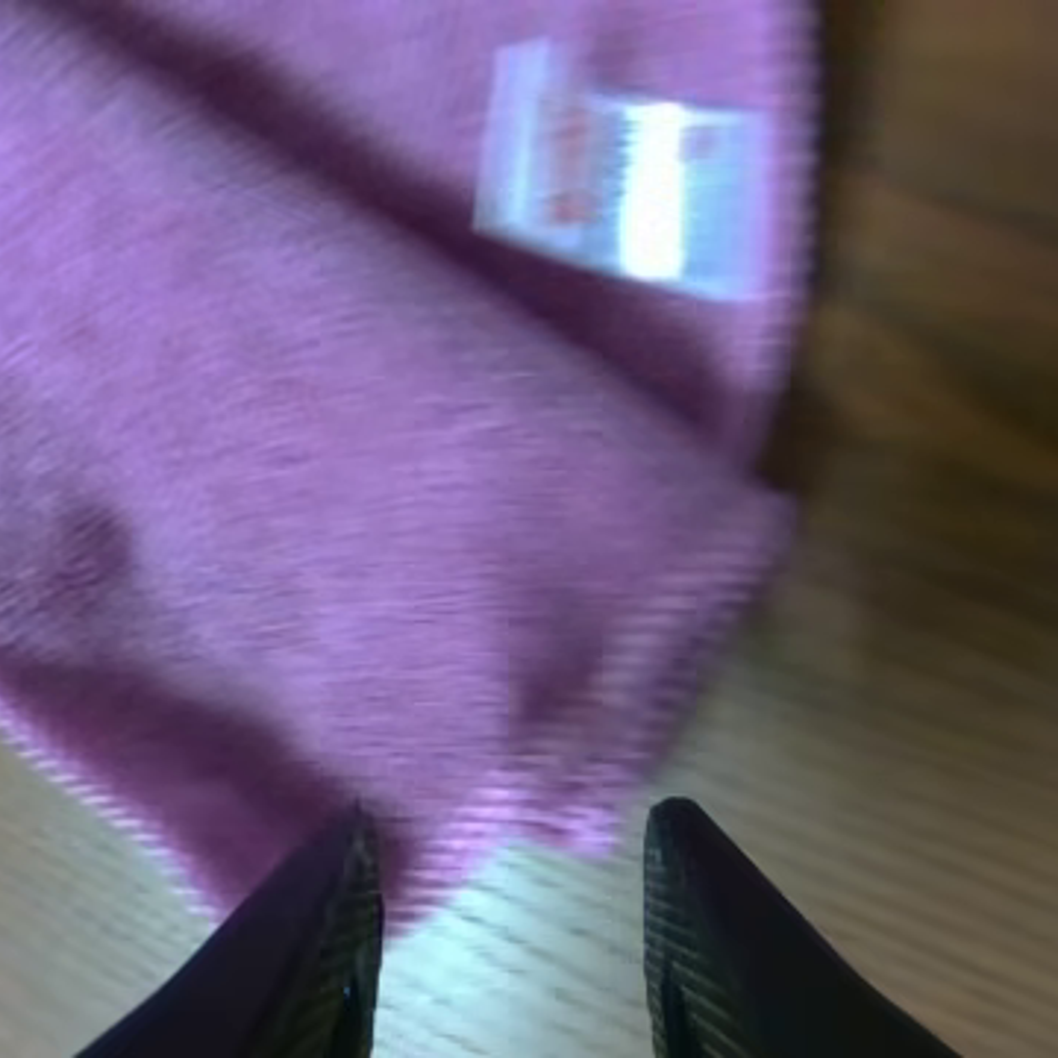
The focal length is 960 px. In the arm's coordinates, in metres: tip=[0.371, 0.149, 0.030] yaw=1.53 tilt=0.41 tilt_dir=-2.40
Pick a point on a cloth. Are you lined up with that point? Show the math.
Cloth: pixel (263, 468)
Spot straight below the gripper: (541, 805)
Gap right in the picture ≈ -0.038 m
Gap up in the picture ≈ 0.037 m
Picture right, in the arm's axes = (cos(yaw), sin(yaw)) = (cos(1.53), sin(1.53)) = (0.041, 0.999)
Picture up, in the arm's axes = (-sin(yaw), cos(yaw)) = (-0.999, 0.041)
Move = gap right · picture right + gap up · picture up = -0.038 · (0.041, 0.999) + 0.037 · (-0.999, 0.041) = (-0.039, -0.036) m
Goal = tip + move = (0.371, 0.149) + (-0.039, -0.036) = (0.332, 0.113) m
Distance to move = √((-0.039)² + (-0.036)²) = 0.053 m
Lined up (within 0.02 m)? 0.053 ≥ 0.02, so no
